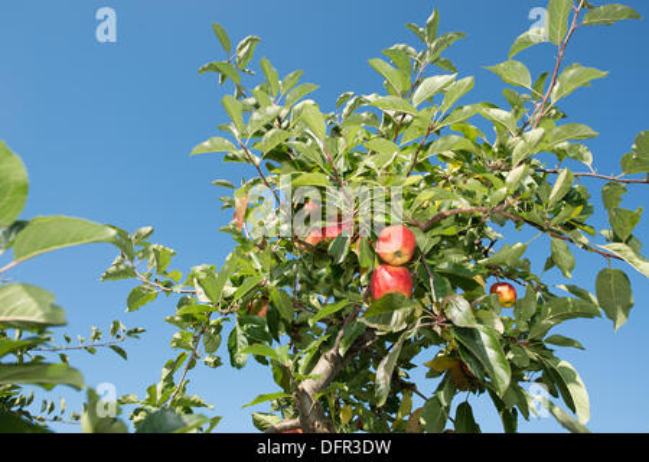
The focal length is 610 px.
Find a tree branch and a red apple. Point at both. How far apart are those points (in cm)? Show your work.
Tree branch: pixel (509, 217), depth ≈ 99.3 cm
Red apple: pixel (395, 244), depth ≈ 100.4 cm
Offset across the image ≈ 18.9 cm
Depth offset = 100.4 − 99.3 = 1.1 cm
Total distance = √(offset across the image² + depth offset²) = √(18.9² + 1.1²) = 18.9 cm
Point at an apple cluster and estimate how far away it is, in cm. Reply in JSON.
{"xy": [393, 262], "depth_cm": 102.5}
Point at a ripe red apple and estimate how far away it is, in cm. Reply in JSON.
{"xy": [391, 280], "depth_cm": 100.3}
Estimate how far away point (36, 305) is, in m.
0.562
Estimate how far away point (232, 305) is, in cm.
119.2
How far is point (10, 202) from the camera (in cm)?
56.8
